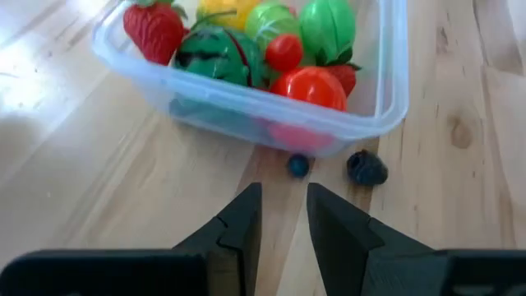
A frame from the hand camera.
- Move the end effector until it points at the strawberry near (154, 30) — how far in each direction, sideways and vertical?
- left 6.9 centimeters and up 6.8 centimeters
- Give the distance from the end effector fingertips to the striped watermelon ball near (215, 56).
- roughly 9.0 centimeters
- Looking at the image, how far left or right of the fingertips is the red tomato near (311, 86)?
- right 1.8 centimeters
- Given the gripper's current pointing direction, how far ahead of the fingertips is the strawberry near (154, 30)?
- roughly 5.5 centimeters
- How far above or below the gripper's pointing line is the red tomato near (311, 86) in the wrist camera image?
- up 3.6 centimeters
